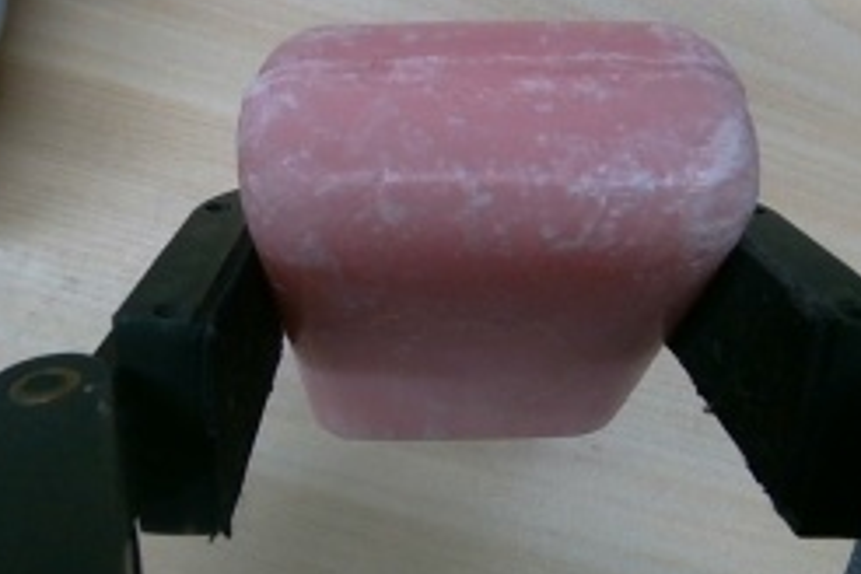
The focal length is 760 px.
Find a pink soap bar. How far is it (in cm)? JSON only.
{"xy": [498, 169], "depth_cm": 7.3}
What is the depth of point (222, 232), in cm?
8.6
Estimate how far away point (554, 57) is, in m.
0.078
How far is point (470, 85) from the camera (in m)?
0.075
